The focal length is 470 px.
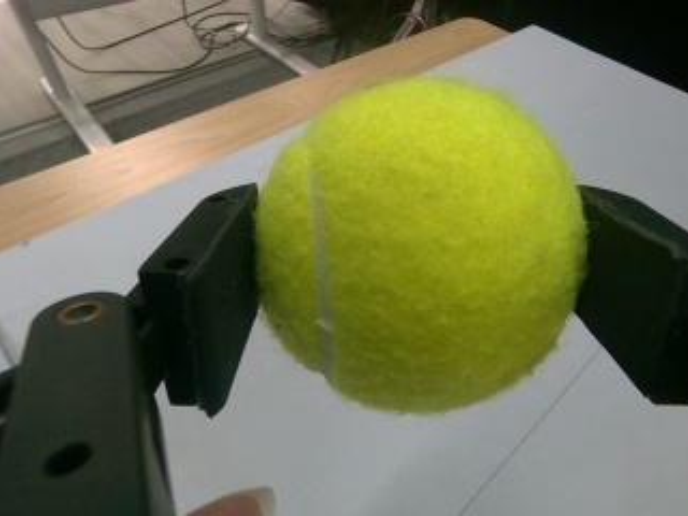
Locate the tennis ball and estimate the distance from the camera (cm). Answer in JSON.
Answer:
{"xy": [422, 246], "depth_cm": 8.0}

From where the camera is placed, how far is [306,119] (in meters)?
0.466

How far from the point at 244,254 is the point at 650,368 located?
0.264 ft

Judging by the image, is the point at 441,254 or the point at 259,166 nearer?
the point at 441,254

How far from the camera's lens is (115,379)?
63 millimetres

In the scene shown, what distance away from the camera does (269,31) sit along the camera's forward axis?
6.884ft

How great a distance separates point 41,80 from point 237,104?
1.632 m

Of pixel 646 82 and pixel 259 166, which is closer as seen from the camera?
pixel 259 166

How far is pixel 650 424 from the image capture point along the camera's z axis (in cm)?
23.7

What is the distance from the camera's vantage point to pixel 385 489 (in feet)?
0.708

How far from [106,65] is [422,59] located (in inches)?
67.52

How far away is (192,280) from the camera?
0.077 m

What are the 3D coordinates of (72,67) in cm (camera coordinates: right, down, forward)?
(-101.6, -71.6, 183.8)

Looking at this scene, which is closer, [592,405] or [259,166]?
[592,405]

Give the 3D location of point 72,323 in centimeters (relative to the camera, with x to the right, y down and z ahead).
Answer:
(-4.1, 1.0, 7.4)

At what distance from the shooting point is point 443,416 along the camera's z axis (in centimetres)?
23.9

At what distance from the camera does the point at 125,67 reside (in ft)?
6.103

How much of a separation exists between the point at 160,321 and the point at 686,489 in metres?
0.264
